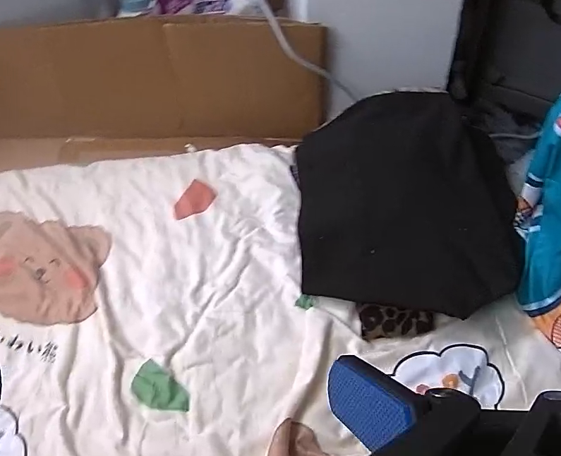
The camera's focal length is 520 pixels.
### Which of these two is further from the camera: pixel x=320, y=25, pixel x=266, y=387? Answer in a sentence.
Ranking pixel x=320, y=25 and pixel x=266, y=387 by depth, the farther comes out as pixel x=320, y=25.

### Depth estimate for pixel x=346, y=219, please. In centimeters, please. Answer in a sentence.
Pixel x=346, y=219 is at a depth of 63.6 cm.

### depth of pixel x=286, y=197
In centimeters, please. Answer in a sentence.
The distance from the camera to pixel x=286, y=197 comes out to 74.6 cm.

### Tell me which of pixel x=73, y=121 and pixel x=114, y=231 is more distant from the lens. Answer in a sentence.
Between pixel x=73, y=121 and pixel x=114, y=231, the one lying at greater depth is pixel x=73, y=121.

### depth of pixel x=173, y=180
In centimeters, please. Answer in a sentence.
The estimated depth of pixel x=173, y=180 from the camera is 77.7 cm.

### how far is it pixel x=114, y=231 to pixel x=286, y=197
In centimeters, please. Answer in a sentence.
A straight line from pixel x=114, y=231 to pixel x=286, y=197 would be 24.6 cm long.

